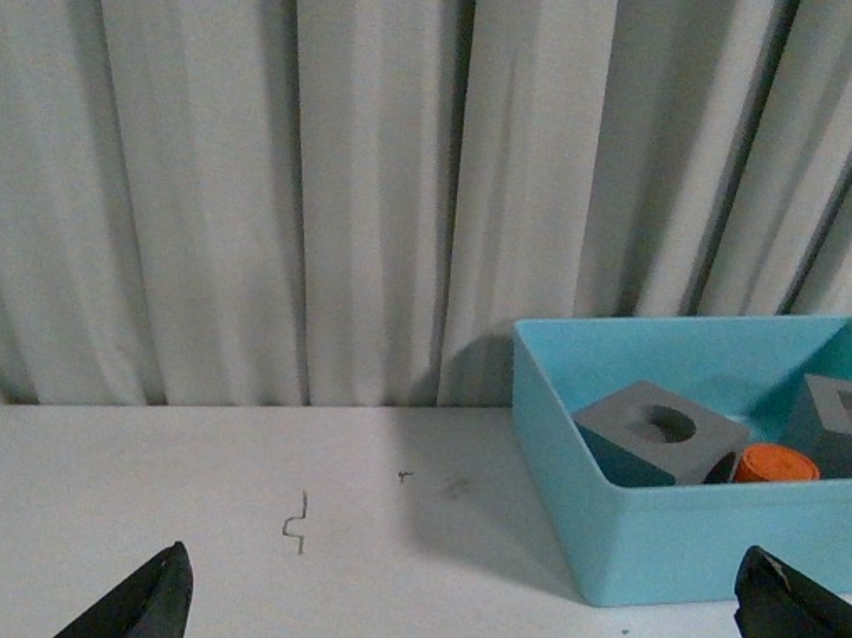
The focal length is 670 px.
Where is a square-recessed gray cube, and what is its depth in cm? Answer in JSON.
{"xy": [652, 437], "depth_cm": 46.6}
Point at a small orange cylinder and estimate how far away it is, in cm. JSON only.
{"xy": [765, 462], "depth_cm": 44.4}
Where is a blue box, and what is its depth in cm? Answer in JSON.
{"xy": [646, 544], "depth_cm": 39.8}
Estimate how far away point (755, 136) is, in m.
0.529
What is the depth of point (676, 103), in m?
0.510
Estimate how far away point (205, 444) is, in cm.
58.3
